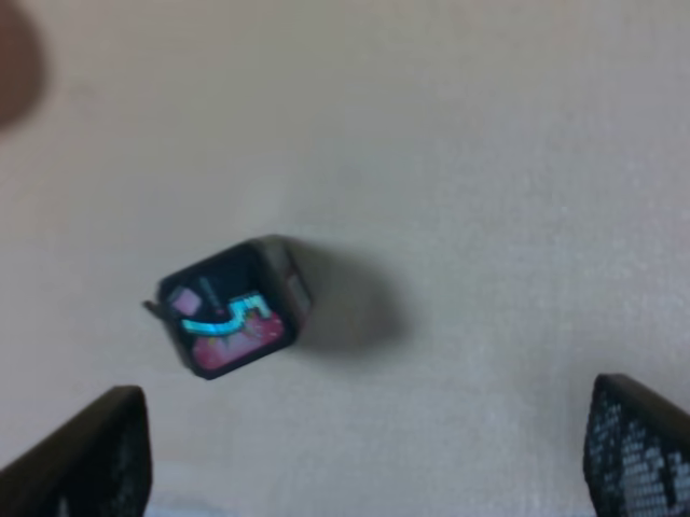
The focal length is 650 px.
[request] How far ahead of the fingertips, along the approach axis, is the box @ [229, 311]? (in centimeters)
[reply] 10.6 centimeters.
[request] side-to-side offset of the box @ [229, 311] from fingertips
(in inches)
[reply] Left 1.7 inches.
